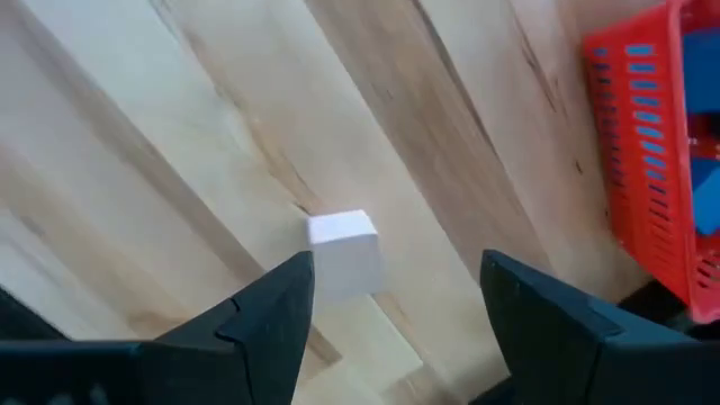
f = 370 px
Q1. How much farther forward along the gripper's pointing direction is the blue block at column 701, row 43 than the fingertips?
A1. 3.3 in.

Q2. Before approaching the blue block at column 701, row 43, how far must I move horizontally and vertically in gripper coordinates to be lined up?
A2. Right: 5.5 in, then up: 2.6 in.

